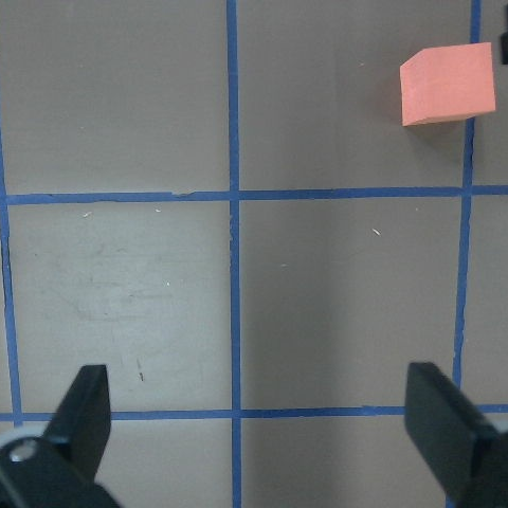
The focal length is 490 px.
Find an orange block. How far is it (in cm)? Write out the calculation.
Pixel: (447, 82)
Opposite edges: (401, 88), (494, 79)
Size in pixels = √((494 − 401)² + (88 − 79)²) = 93 px
True size ≈ 8.4 cm
Distance = focal length × true size / size in pixels = 490 × 8.4 / 93 = 44.3 cm
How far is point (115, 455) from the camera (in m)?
0.53
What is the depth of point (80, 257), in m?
0.51
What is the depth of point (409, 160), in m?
0.51
